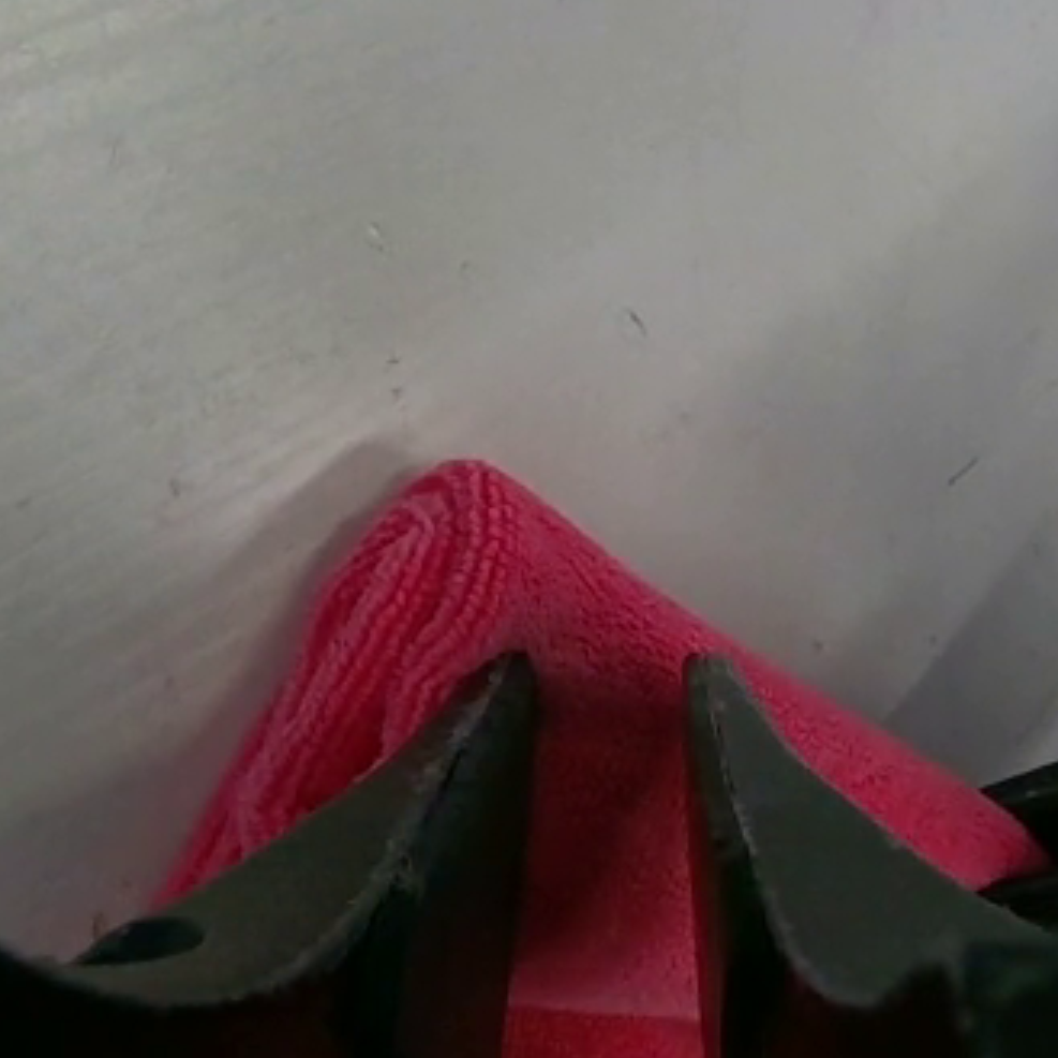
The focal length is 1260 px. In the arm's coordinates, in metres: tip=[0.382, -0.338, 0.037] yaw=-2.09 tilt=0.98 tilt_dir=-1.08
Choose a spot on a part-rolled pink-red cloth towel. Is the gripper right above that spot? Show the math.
Part-rolled pink-red cloth towel: pixel (474, 567)
Going straight down, the gripper lands at: (593, 666)
Offset right in the picture ≈ -0.014 m
Offset up in the picture ≈ 0.013 m
Picture right, in the arm's axes = (cos(yaw), sin(yaw)) = (cos(-2.09), sin(-2.09)) = (-0.496, -0.868)
Picture up, in the arm's axes = (-sin(yaw), cos(yaw)) = (0.868, -0.496)
Move = offset right * picture right + offset up * picture up = -0.014 * (-0.496, -0.868) + 0.013 * (0.868, -0.496) = (0.018, 0.006) m
Target = tip + move = (0.382, -0.338) + (0.018, 0.006) = (0.400, -0.332) m
Length of the move = sqrt(0.018^2 + 0.006^2) = 0.019 m
Lined up (within 0.02 m)? 0.019 < 0.02, so yes
